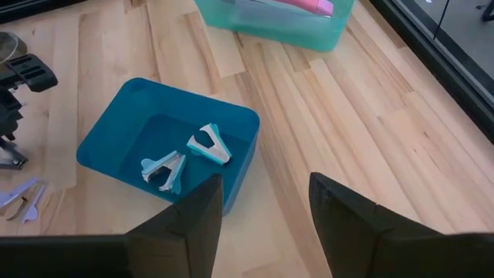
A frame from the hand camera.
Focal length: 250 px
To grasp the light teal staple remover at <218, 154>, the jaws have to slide left.
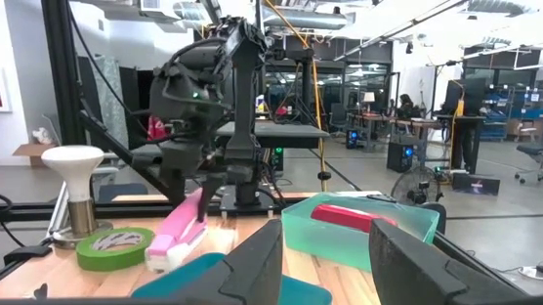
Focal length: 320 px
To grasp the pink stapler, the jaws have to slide left.
